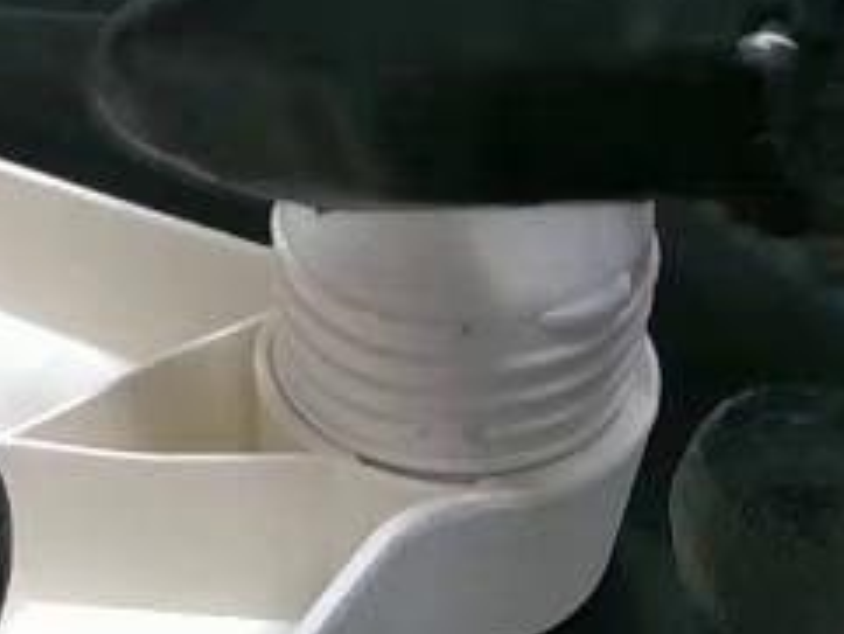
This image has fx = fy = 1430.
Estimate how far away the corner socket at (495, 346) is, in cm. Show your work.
Actual size ≈ 5.1 cm
Opposite edges: (257, 346), (649, 346)
Size in pixels = 649 − 257 = 392 px
Depth = focal length × actual size / size in pixels = 1430 × 5.1 / 392 = 18.6 cm
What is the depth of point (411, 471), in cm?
18.2
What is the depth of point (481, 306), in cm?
17.1
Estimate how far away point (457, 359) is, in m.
0.175
